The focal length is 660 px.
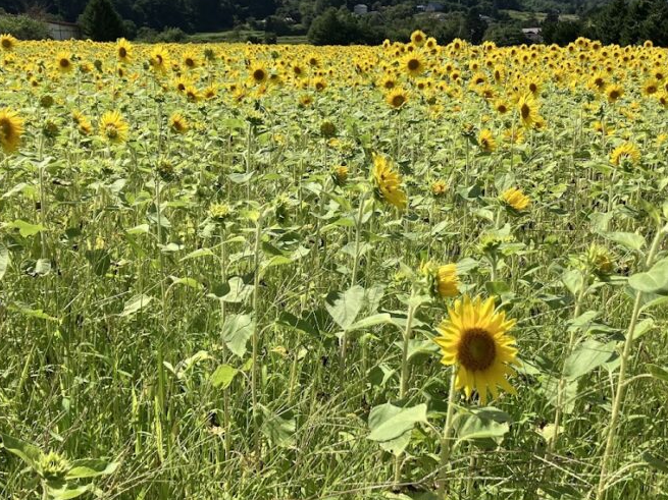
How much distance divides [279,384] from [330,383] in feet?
0.61

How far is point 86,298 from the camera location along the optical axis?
8.61 feet

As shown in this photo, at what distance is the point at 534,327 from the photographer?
2454mm

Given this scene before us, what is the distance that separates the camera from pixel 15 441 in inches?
51.6

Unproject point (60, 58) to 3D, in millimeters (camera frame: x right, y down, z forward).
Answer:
(-2494, -1750, 5899)

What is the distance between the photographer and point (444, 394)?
228cm

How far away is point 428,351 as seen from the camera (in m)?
1.61

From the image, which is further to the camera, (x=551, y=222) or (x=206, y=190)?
(x=551, y=222)

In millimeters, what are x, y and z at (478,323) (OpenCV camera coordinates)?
(310, 157, 1432)

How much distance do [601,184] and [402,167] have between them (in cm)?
200

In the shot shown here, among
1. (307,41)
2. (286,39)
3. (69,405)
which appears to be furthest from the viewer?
(286,39)

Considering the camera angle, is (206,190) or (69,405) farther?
(206,190)

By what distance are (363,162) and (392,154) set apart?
0.22m

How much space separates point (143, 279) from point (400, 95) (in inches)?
93.1

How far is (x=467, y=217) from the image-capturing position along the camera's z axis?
4.16m

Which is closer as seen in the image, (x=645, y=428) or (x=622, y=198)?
(x=645, y=428)

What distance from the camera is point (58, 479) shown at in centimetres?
125

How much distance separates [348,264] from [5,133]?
1597 millimetres

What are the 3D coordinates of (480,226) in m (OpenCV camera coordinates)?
(0.91, -0.15, 4.12)

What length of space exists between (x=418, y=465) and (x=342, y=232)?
5.87 feet

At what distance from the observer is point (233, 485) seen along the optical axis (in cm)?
184

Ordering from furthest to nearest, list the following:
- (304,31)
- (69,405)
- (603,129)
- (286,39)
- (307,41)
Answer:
(304,31)
(286,39)
(307,41)
(603,129)
(69,405)

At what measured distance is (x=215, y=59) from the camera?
27.0ft
